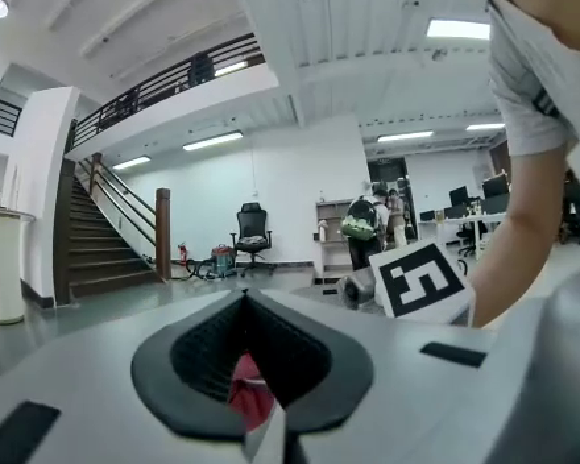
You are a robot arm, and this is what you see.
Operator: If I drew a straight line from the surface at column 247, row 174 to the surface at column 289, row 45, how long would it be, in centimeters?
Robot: It's about 227.6cm.
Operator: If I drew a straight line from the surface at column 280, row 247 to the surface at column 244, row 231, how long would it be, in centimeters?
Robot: It's about 65.4cm.
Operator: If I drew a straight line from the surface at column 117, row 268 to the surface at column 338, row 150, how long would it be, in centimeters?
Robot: It's about 370.4cm.
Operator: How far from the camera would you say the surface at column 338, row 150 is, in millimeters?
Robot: Roughly 3206mm from the viewpoint.
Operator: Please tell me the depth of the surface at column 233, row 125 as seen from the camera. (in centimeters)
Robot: About 315.1cm from the camera.
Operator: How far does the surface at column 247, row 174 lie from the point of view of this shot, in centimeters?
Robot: 342.6cm, roughly.
